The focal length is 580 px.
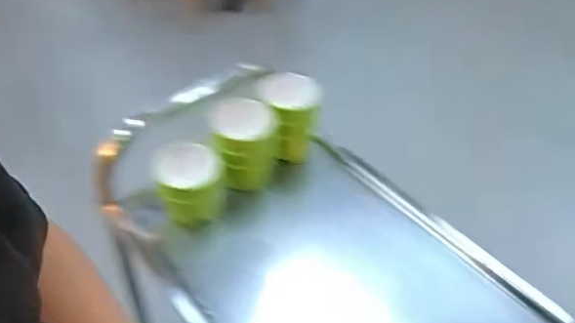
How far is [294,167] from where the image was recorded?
3.759 ft

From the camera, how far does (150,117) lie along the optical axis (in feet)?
3.518

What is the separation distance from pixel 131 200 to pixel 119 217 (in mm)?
39

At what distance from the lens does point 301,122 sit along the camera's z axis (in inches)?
41.27

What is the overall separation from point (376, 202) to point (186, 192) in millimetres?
346

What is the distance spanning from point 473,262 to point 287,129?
1.261ft

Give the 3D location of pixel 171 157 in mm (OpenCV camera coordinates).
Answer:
(-205, -7, 1012)

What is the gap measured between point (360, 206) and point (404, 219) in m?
0.081

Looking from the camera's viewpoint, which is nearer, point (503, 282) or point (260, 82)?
point (503, 282)

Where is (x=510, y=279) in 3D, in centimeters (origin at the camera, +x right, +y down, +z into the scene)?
(34.8, 18.5, 94.8)

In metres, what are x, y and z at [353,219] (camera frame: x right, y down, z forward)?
(0.119, 0.104, 1.064)

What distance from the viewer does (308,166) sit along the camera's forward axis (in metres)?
1.138

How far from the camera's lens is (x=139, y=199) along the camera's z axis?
1.061 meters

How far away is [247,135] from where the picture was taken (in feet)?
3.294

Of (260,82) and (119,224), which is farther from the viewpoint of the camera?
(260,82)

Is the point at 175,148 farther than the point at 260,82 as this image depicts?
No

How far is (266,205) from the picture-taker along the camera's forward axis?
3.636 ft

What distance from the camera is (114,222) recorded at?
3.407ft

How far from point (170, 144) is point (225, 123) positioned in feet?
0.352

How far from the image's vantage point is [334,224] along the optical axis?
106.7 cm

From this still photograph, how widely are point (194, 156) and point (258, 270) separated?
0.742 feet
